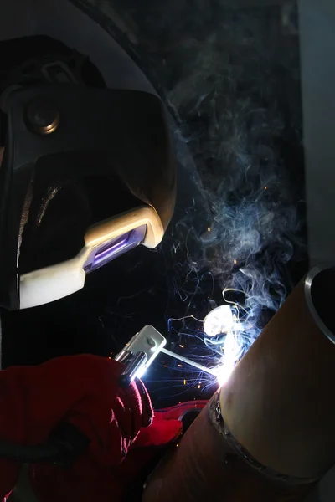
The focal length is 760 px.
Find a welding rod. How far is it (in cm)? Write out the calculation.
Position in the image: (188, 361)
Edge pixels: (161, 349), (216, 374)
Apparent size = √((216 − 161)² + (374 − 349)²) = 60 px
True size ≈ 9.5 cm
Distance = focal length × true size ÷ apparent size = 760 × 9.5 ÷ 60 = 120.3 cm
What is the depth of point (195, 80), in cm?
133.9
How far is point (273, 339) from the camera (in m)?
0.866
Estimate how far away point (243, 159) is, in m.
1.347
